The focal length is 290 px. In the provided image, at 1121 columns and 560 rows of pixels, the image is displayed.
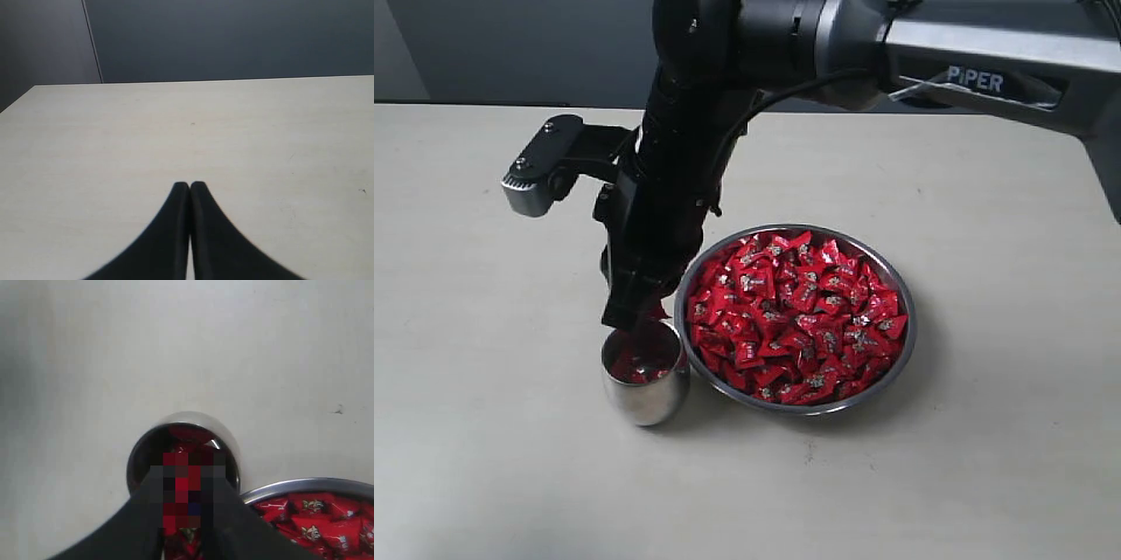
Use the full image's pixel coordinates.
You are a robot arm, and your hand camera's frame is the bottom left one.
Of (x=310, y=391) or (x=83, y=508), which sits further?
(x=83, y=508)

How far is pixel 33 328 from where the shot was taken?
26.2cm

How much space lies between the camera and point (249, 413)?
241 millimetres

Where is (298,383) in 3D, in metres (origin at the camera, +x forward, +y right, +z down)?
(0.236, 0.092, -0.020)

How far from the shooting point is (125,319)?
9.93 inches

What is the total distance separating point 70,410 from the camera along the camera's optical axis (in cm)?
25.9

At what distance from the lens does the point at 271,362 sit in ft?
0.781

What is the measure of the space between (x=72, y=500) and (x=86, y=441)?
0.054 metres

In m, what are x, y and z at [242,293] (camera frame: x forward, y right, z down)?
(0.240, 0.047, -0.095)

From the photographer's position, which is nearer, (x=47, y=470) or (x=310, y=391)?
(x=310, y=391)

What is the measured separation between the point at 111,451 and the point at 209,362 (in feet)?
0.380

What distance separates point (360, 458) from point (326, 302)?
0.416 feet

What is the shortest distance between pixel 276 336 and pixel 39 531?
26.9 centimetres

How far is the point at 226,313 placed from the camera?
242 millimetres

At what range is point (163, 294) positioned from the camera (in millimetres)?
248

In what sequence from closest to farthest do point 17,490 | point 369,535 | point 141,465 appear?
point 141,465 → point 369,535 → point 17,490

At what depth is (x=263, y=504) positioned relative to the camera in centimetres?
21.4

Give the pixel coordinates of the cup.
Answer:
(188, 417)

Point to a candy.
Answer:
[186,537]
